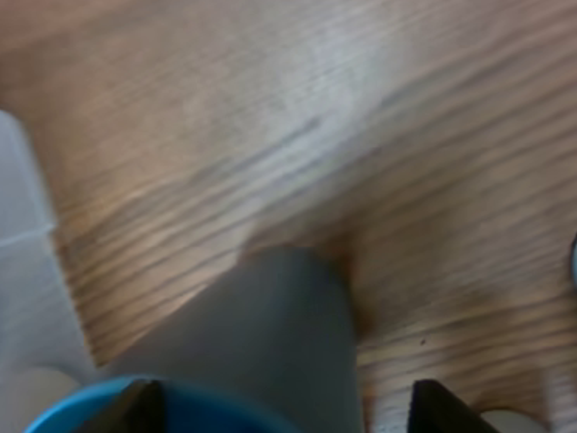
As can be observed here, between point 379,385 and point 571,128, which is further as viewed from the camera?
point 379,385

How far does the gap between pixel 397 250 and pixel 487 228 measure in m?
0.045

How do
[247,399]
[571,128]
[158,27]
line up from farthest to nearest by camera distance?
[158,27], [571,128], [247,399]

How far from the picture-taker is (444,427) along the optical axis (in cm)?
7.4

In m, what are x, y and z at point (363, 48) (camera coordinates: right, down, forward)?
(0.036, -0.080, 0.244)

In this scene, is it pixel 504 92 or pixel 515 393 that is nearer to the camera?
pixel 504 92

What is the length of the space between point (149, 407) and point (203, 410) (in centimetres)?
1.8

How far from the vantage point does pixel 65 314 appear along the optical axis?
289 millimetres

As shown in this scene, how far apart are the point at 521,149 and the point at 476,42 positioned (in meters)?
0.054

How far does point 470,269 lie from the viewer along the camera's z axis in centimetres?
25.4

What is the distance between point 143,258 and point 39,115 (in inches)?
3.81

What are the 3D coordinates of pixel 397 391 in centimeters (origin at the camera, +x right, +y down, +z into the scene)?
(5.9, 9.5, 27.1)

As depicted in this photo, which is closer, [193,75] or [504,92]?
[504,92]

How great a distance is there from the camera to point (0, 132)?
276 mm

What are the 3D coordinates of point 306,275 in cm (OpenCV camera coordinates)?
(0.8, 2.6, 22.1)

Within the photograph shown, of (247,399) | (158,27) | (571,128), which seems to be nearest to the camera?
(247,399)

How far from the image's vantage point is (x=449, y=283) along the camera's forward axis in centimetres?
25.7

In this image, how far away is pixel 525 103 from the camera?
237 mm

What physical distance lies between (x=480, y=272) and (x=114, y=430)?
0.219 meters

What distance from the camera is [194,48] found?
0.255 metres

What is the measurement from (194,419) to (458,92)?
198 millimetres

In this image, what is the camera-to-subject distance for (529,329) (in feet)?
0.835

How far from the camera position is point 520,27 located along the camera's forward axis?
9.14 inches
